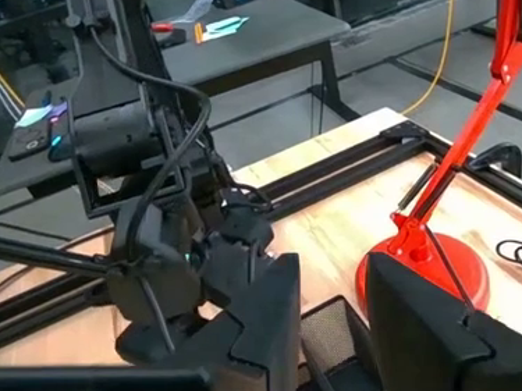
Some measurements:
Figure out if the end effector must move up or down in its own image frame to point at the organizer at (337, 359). Down, in its own frame.
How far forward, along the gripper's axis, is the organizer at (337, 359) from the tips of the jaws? Still 27.1cm.
